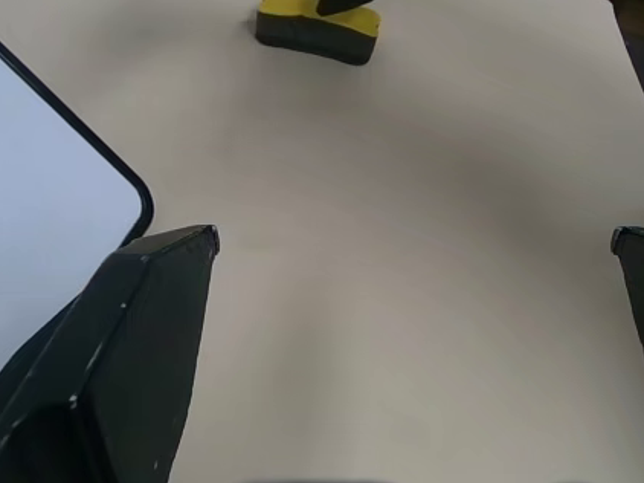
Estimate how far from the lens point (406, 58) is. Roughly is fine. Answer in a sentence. The picture puts point (406, 58) at a depth of 355 millimetres.
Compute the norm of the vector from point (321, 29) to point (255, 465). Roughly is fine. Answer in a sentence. Point (255, 465) lies at a distance from point (321, 29) of about 243 millimetres.
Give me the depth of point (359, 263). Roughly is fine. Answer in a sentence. The estimated depth of point (359, 263) from the camera is 233 millimetres.
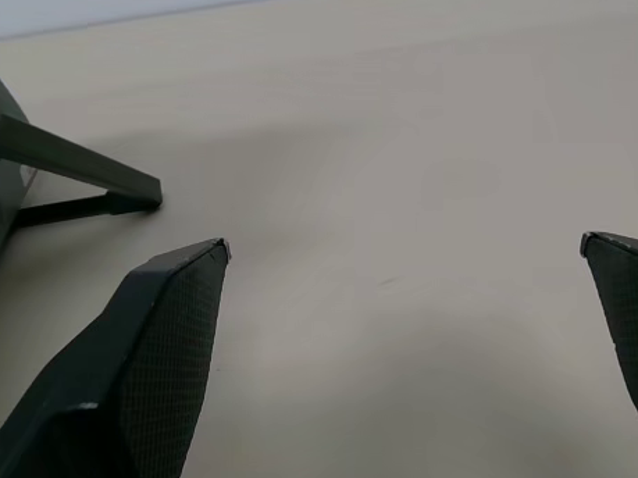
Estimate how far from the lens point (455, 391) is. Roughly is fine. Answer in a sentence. The picture puts point (455, 391) at a depth of 138 millimetres.
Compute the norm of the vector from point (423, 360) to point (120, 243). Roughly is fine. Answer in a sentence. Point (120, 243) lies at a distance from point (423, 360) of about 131 millimetres.
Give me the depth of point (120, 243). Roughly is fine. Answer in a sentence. The estimated depth of point (120, 243) from the camera is 219 millimetres.
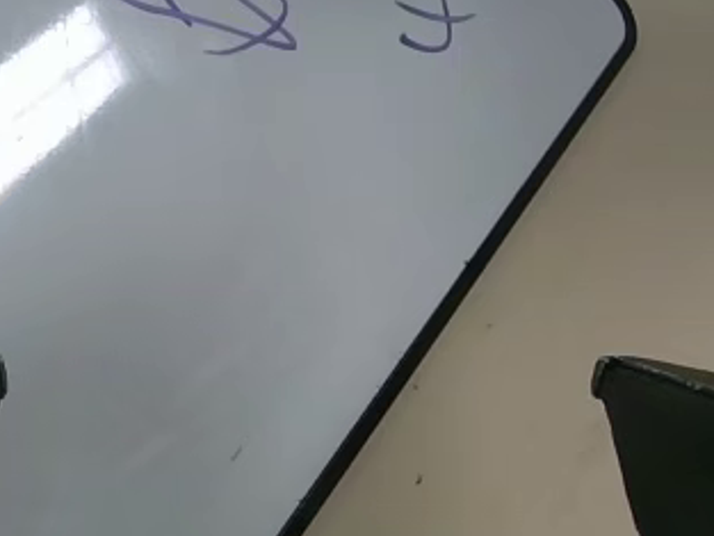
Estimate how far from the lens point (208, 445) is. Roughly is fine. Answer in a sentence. The picture puts point (208, 445) at a depth of 180 millimetres.
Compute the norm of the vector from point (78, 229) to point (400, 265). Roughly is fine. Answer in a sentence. Point (400, 265) lies at a distance from point (78, 229) of about 81 millimetres.
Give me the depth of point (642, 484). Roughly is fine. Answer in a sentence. The estimated depth of point (642, 484) from the camera is 99 millimetres.
